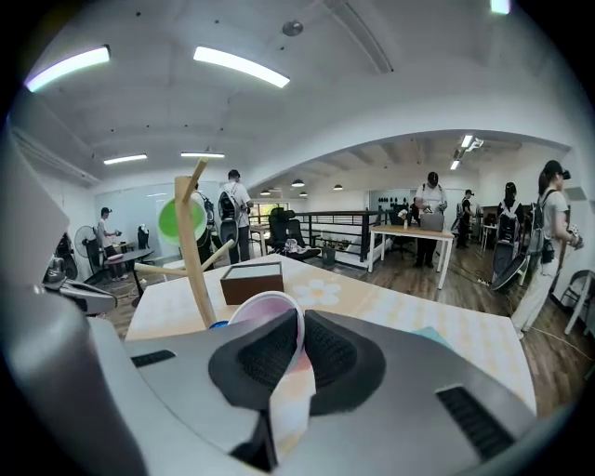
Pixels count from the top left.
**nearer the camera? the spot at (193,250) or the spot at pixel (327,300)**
spot at (193,250)

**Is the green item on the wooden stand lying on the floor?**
No, it's hanging up on the wooden stand.

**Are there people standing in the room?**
Yes, several of them

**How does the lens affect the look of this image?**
Strong fisheye distortion with dark corners

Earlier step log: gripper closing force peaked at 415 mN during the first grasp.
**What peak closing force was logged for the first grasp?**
415 mN

